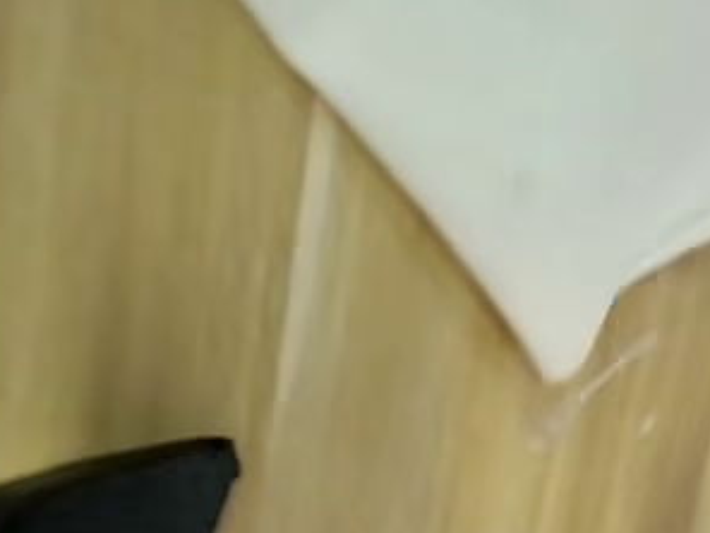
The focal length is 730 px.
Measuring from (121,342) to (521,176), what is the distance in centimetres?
6.4

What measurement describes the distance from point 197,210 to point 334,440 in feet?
0.132

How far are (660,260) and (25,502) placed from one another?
4.25 inches

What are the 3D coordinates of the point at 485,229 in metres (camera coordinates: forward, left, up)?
(0.119, -0.021, 0.006)

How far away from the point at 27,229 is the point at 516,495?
89mm

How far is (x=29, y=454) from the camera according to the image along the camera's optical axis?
4.19 inches

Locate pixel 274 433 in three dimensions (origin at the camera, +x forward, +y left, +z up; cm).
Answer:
(11.6, 1.3, -2.6)

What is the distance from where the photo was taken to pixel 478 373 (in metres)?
0.125

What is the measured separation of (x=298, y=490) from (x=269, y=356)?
0.076 ft

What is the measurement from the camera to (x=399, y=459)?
12.4 centimetres

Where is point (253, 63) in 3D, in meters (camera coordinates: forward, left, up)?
(0.109, 0.012, 0.026)

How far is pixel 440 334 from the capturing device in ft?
0.399

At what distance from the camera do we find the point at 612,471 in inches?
5.49

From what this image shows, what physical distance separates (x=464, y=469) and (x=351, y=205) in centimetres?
5.1

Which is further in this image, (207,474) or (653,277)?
(653,277)

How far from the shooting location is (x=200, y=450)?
0.090m

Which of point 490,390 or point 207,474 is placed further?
point 490,390

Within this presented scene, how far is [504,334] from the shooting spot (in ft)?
0.411

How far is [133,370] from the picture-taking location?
0.356 feet

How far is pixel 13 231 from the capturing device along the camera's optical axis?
0.104 m
